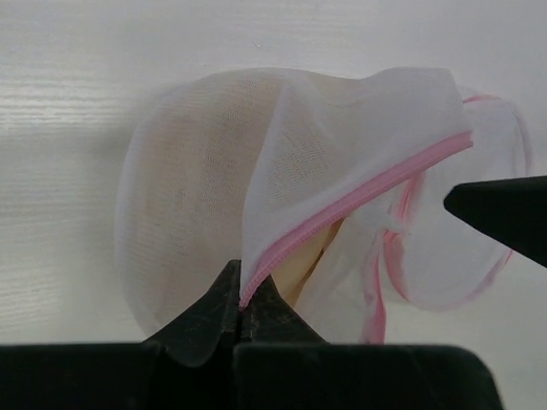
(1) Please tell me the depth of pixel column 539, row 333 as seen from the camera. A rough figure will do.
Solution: Roughly 38 cm.
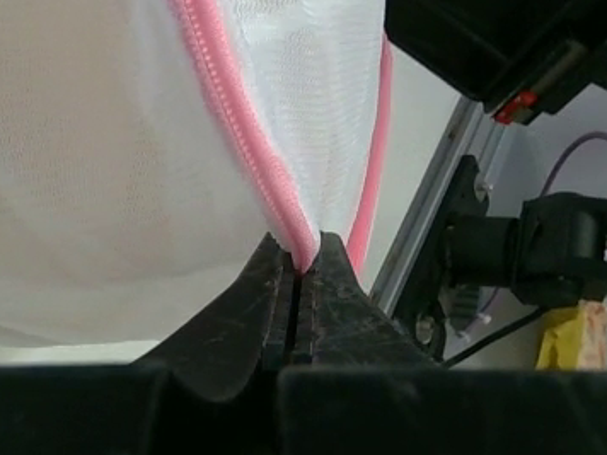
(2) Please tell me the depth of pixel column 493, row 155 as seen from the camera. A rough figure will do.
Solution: Roughly 71 cm.
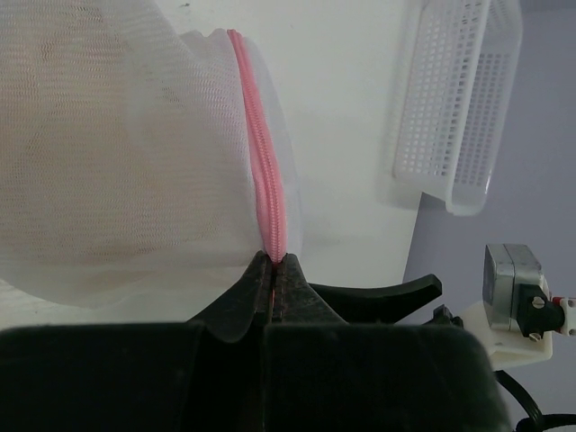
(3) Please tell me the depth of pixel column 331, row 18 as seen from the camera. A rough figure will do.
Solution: Roughly 37 cm.
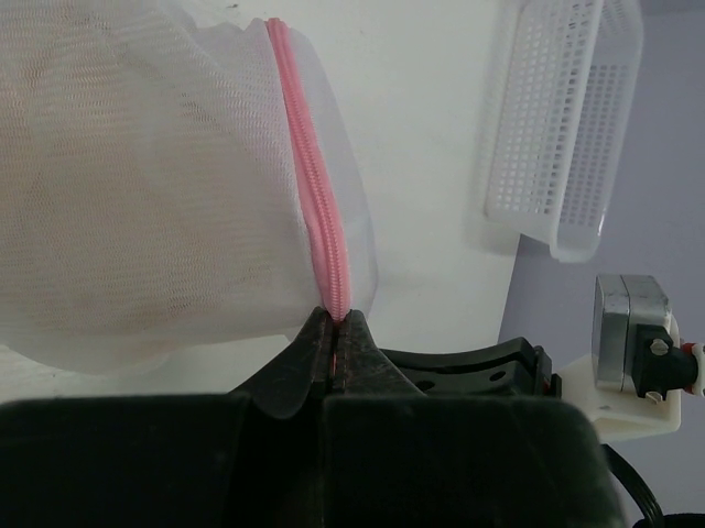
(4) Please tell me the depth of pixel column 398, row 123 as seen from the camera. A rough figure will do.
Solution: Roughly 39 cm.
